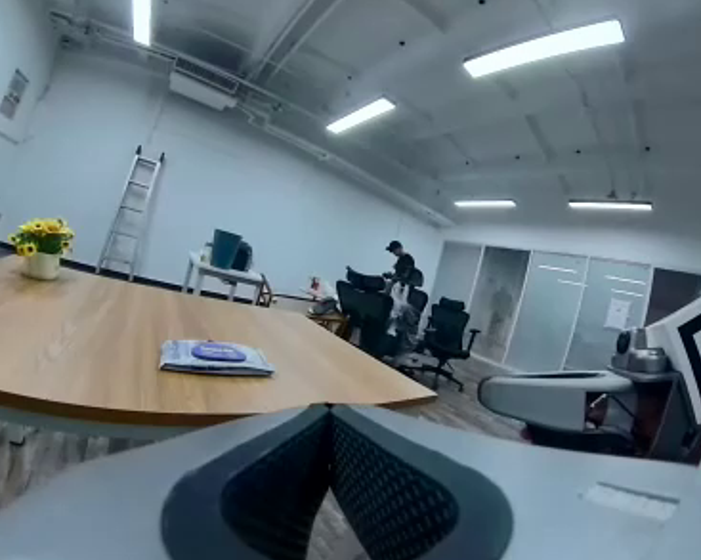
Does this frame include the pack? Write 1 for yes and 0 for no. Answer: 1
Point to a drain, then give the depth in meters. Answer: Not visible.
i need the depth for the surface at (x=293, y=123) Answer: 4.11 m.
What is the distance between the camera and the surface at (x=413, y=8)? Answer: 2.07 m.
